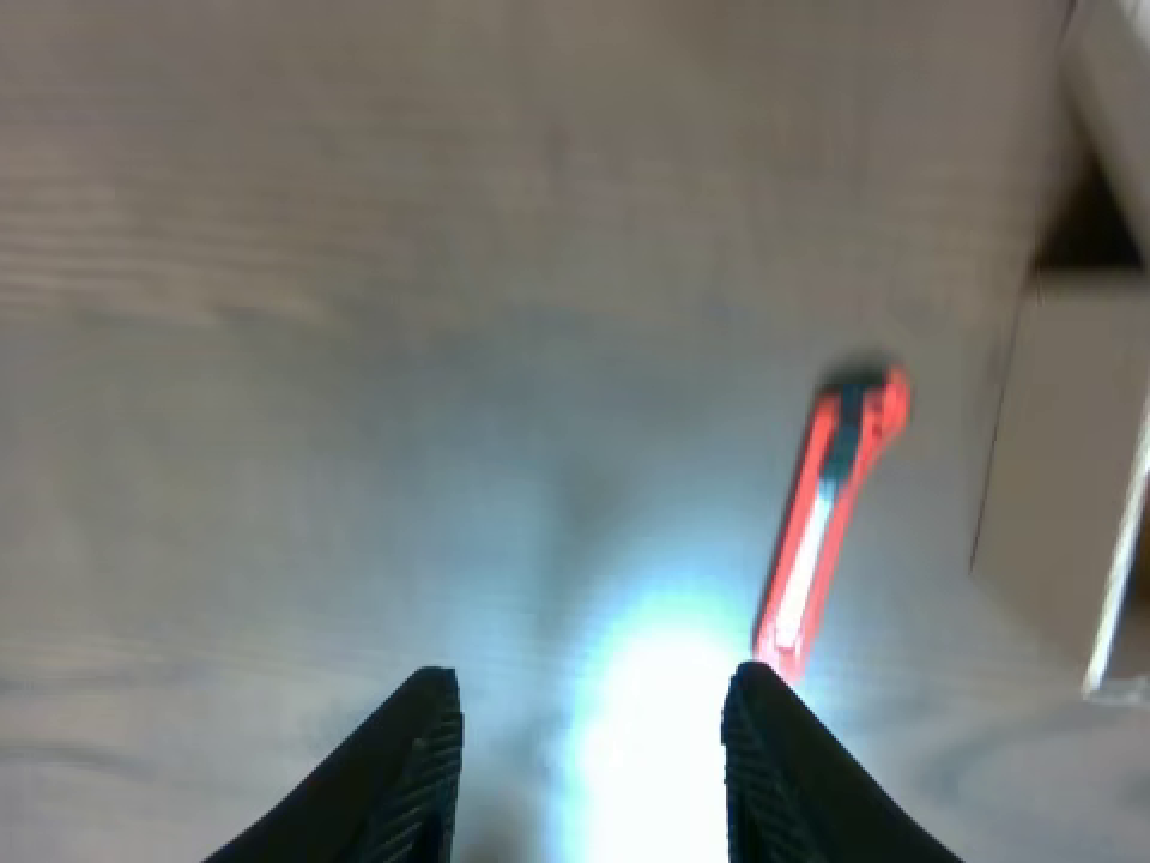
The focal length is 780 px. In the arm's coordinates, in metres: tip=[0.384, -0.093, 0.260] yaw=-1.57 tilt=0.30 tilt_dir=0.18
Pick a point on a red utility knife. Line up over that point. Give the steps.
Red utility knife: at (858, 411)
Going straight down, the gripper lands at: (610, 414)
Offset right in the image ≈ 0.111 m
Offset up in the image ≈ 0.005 m
Image right, in the arm's axes = (cos(yaw), sin(yaw)) = (cos(-1.57), sin(-1.57)) = (0.001, -1.000)
Image up, in the arm's axes = (-sin(yaw), cos(yaw)) = (1.000, 0.001)
Move = offset right * image right + offset up * image up = 0.111 * (0.001, -1.000) + 0.005 * (1.000, 0.001) = (0.005, -0.111) m
Goal = tip + move = (0.384, -0.093) + (0.005, -0.111) = (0.389, -0.204) m
Length of the move = sqrt(0.005^2 + (-0.111)^2) = 0.111 m
Lined up to begin with (within 0.02 m)? 0.111 >= 0.02, so no
